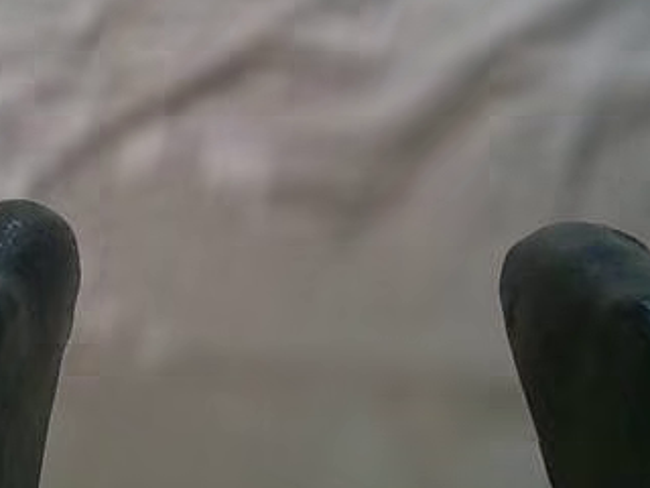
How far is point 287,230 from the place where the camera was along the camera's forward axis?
32.0 centimetres

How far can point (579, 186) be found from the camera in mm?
352

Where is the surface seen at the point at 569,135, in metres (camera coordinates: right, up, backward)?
(0.105, 0.048, -0.367)

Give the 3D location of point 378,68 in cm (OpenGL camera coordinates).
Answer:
(2.4, 8.0, -37.4)

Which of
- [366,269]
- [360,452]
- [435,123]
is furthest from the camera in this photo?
[435,123]

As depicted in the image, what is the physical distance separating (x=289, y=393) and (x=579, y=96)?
19.7cm

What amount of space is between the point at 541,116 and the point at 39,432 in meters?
0.319

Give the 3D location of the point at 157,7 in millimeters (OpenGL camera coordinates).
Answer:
(-80, 112, -377)

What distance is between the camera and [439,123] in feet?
1.185

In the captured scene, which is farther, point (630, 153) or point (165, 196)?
point (630, 153)

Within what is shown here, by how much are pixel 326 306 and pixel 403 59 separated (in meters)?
0.135

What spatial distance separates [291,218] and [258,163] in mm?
29

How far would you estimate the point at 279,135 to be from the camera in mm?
345

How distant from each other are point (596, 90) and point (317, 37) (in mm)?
129

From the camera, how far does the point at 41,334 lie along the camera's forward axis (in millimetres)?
85

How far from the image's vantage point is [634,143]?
1.211ft

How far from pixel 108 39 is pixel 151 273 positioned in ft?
0.411

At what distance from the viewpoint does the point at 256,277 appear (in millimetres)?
307

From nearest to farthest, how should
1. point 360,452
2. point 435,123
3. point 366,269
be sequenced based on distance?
point 360,452 → point 366,269 → point 435,123

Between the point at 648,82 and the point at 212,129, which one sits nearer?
the point at 212,129

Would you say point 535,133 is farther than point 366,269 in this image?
Yes

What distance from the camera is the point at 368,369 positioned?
0.295 m

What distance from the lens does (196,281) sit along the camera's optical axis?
30.2 cm
